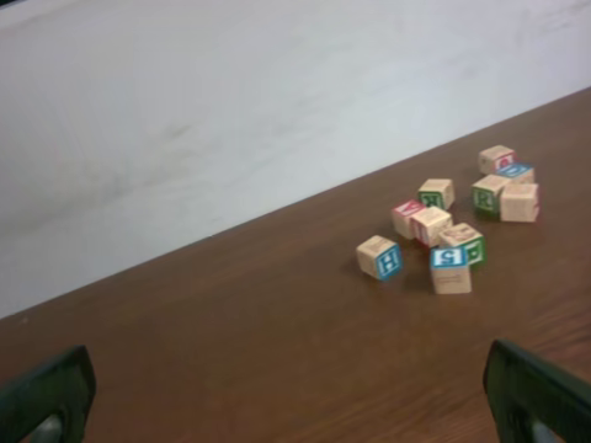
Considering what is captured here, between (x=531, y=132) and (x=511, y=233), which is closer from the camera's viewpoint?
(x=511, y=233)

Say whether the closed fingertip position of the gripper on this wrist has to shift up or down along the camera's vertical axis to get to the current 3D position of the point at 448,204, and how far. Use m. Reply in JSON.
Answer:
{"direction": "up", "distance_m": 0.054}

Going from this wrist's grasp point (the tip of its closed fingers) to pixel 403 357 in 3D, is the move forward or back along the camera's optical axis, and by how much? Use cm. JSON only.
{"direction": "forward", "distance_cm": 22.3}

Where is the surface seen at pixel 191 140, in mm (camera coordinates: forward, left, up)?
(573, 150, 116)

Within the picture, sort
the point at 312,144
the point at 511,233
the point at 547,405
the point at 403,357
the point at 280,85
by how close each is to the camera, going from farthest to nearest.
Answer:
the point at 312,144
the point at 280,85
the point at 511,233
the point at 403,357
the point at 547,405

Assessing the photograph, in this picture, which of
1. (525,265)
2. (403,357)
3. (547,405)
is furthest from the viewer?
(525,265)

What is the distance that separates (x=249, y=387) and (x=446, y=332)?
0.17 meters

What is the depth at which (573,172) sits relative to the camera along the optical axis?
47.0cm

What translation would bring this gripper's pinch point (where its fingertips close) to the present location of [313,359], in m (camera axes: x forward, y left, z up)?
(0.251, -0.017, -0.086)

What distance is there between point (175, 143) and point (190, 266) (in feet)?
0.58

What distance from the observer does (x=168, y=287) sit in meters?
0.54

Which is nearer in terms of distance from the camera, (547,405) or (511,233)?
(547,405)

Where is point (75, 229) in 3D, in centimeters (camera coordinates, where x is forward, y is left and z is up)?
(59.0, 32.8, -1.2)

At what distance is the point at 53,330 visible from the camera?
53.7 centimetres

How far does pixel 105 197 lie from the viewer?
1.902 ft

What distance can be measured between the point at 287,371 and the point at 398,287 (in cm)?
13.5

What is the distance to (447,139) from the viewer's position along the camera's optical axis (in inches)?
25.93

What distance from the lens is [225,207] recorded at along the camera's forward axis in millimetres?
626

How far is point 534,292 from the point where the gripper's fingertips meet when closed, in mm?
314

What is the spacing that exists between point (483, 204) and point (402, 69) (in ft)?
0.85

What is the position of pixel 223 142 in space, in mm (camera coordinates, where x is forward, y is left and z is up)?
(583, 105, 116)

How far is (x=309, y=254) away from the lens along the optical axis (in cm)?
49.8

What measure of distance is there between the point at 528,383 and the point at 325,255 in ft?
1.33

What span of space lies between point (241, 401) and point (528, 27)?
66.3 cm

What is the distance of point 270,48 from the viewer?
0.55 metres

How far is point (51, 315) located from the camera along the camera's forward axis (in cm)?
57.9

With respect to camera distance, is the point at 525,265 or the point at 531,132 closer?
the point at 525,265
